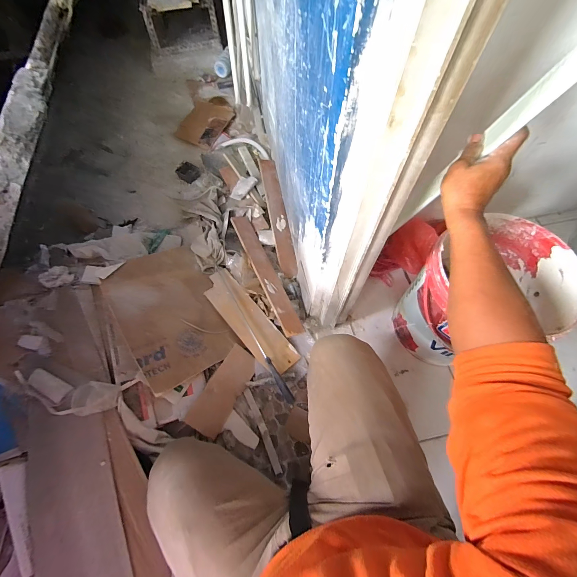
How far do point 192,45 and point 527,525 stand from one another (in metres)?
2.27

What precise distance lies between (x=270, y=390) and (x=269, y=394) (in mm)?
10

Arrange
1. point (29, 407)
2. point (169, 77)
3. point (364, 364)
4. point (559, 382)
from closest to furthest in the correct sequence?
point (559, 382), point (364, 364), point (29, 407), point (169, 77)

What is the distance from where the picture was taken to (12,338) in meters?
0.73

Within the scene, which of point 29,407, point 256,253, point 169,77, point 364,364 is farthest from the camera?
point 169,77

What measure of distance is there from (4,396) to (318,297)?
31.96 inches

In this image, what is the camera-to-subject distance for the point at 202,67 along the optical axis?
160.0 centimetres

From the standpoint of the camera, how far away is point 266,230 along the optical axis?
3.458ft

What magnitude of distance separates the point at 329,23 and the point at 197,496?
0.78m

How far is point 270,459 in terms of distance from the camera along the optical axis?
773mm

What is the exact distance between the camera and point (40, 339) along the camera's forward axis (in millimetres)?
744

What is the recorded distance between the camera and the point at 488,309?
0.34 m

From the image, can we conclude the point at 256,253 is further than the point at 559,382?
Yes

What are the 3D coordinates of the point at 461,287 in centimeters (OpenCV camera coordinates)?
(23.0, -0.2, 37.2)

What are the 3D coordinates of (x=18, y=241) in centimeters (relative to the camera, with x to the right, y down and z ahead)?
(-93.0, -16.4, 96.3)

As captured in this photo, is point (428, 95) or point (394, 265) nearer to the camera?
point (428, 95)

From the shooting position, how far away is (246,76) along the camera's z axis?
1043 mm

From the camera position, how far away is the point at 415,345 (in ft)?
2.76

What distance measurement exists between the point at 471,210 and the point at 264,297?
66.6cm

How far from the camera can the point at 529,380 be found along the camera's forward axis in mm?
280

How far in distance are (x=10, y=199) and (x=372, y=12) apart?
85.7 centimetres

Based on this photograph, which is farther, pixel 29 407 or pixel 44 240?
pixel 44 240

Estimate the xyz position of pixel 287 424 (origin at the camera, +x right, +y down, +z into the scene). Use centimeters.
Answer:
(-0.4, 40.3, 82.6)
